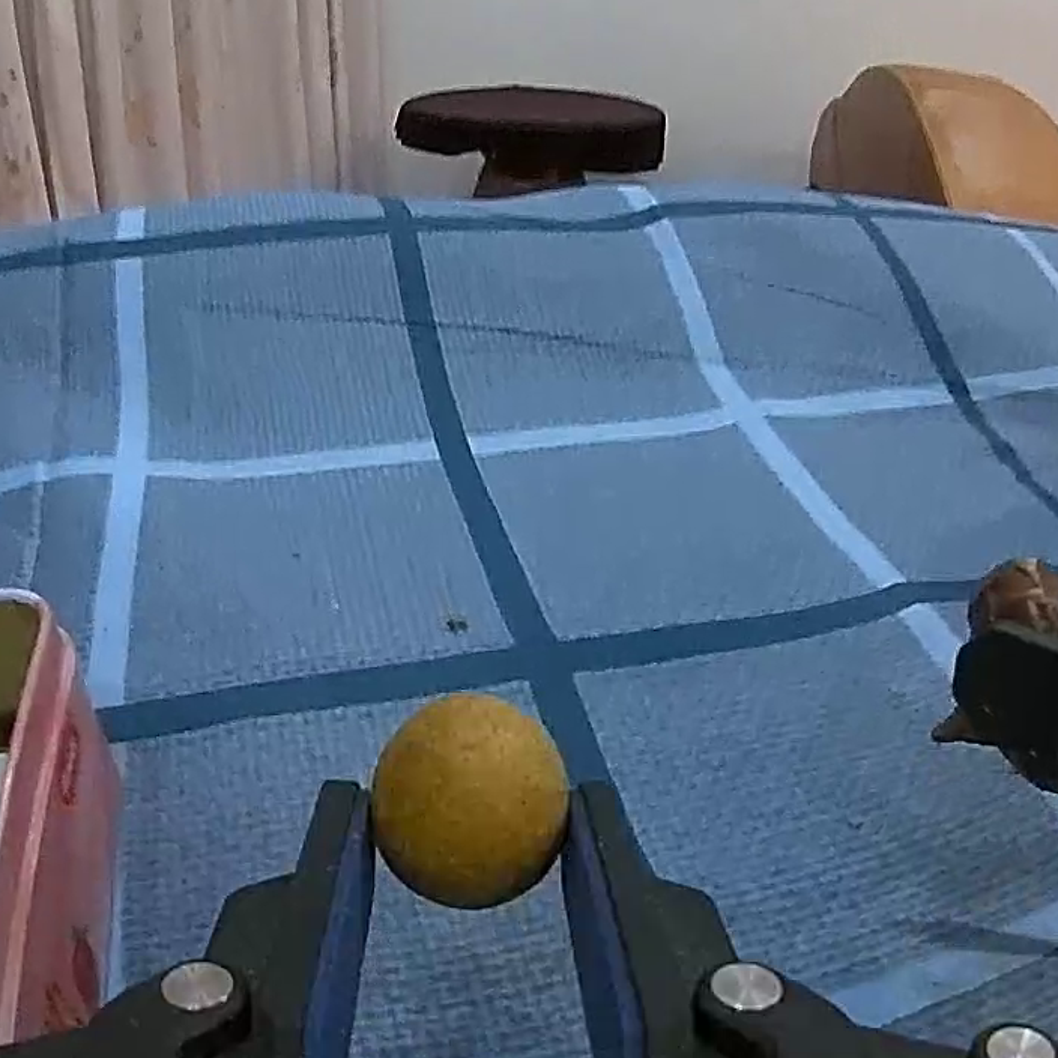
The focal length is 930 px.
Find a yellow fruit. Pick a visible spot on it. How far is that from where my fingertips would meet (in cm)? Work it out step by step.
Where the fingertips would meet: at (457, 814), depth: about 13.1 cm
Yellow fruit: at (469, 782), depth: about 10.8 cm
Ahead = object depth - fingertip depth = 10.8 - 13.1 = -2.3 cm
Right of the fingertips: about 0.2 cm
Down from the fingertips: about -1.0 cm
Distance = sqrt(ahead^2 + right^2 + down^2) = sqrt((-2.3)^2 + 0.2^2 + (-1.0)^2) = 2.5 cm
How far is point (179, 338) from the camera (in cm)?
30.9
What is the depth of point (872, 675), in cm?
21.2
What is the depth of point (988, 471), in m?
0.294
